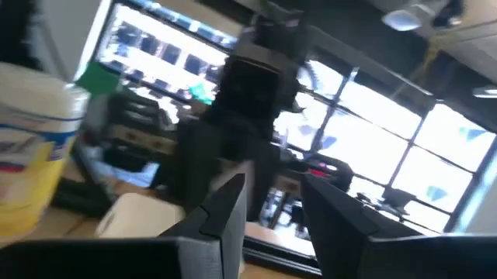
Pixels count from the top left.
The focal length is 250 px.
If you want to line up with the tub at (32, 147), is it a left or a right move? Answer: Left, that's it.
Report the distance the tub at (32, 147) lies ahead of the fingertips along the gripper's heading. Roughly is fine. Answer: The tub at (32, 147): 7 inches.
